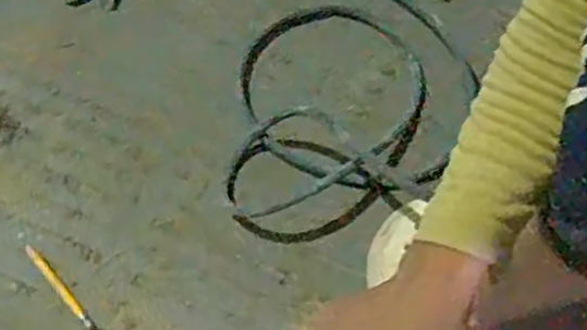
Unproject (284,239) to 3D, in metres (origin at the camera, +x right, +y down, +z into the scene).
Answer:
(-0.009, 0.063, 0.613)

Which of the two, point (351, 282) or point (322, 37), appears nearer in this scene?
point (351, 282)

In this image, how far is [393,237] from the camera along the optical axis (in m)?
0.586

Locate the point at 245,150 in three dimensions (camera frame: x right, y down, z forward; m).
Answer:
(-0.044, -0.013, 0.639)

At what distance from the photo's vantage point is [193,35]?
72.4 centimetres

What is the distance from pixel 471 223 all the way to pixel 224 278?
0.241 m

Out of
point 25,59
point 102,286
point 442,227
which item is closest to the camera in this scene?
point 442,227

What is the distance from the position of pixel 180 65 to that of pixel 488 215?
38.3 centimetres

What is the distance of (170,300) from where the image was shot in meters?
0.580

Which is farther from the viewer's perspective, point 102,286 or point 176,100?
point 176,100

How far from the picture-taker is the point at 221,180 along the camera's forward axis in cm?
63.4

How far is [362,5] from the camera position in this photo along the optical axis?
748 mm

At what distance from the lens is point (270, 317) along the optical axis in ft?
1.897

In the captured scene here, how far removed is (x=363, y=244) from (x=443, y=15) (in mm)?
274

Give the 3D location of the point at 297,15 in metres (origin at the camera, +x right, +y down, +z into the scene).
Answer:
(0.004, -0.159, 0.745)

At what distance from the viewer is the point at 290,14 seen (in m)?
0.744

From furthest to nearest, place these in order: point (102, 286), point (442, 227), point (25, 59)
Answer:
point (25, 59), point (102, 286), point (442, 227)

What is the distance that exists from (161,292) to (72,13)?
0.312 metres

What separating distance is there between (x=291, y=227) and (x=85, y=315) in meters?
0.188

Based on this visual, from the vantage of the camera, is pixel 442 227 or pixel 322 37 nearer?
pixel 442 227

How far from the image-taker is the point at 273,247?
1.993 feet

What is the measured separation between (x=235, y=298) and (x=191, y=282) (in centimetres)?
4.0

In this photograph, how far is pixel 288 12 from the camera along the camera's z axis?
0.743 meters
